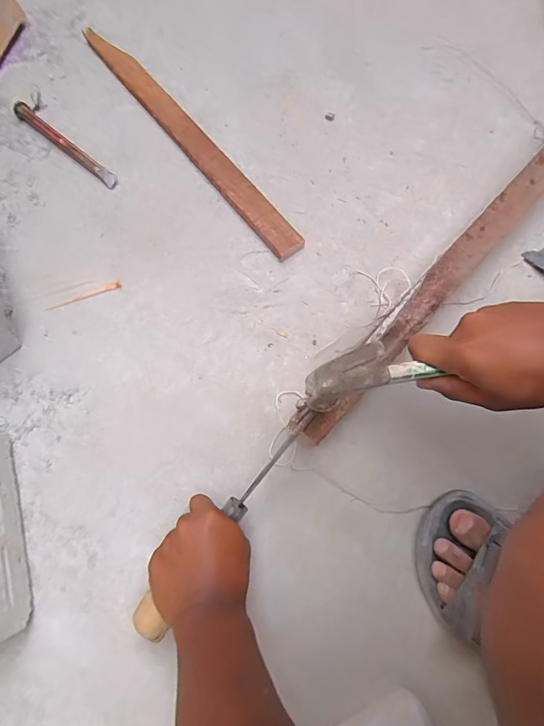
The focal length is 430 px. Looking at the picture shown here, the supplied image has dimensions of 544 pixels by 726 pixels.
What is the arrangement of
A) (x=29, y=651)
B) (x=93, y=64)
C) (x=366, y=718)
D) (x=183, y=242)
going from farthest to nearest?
(x=93, y=64) > (x=183, y=242) > (x=29, y=651) > (x=366, y=718)

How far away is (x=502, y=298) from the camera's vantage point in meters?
0.510

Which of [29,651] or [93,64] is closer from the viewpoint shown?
[29,651]

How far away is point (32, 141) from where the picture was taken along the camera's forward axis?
59.0cm

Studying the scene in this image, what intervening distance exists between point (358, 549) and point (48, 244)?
0.511m

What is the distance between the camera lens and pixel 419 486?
45.6cm

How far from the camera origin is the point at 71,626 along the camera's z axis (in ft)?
1.381

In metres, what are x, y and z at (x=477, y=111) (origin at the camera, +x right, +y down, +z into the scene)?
(0.280, -0.342, 0.589)

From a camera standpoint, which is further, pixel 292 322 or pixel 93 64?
pixel 93 64

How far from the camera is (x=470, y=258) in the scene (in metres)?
0.476

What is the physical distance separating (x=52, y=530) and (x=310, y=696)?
0.295 m

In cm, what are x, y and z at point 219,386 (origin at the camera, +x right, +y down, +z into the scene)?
(-6.0, 2.7, 49.5)

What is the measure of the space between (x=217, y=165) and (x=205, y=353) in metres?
0.255

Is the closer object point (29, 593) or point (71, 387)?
point (29, 593)

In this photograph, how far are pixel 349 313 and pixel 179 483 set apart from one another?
0.276m

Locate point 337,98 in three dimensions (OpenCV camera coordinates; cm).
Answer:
(9.2, -36.7, 60.2)

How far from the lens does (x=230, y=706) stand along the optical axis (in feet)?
0.816

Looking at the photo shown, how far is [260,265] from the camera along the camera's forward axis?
0.538 m

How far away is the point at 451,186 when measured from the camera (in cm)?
56.3

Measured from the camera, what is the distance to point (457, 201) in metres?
0.557

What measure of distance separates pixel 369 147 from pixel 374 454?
406 mm

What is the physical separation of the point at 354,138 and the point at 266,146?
0.394 feet

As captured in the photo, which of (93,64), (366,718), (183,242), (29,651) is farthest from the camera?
(93,64)
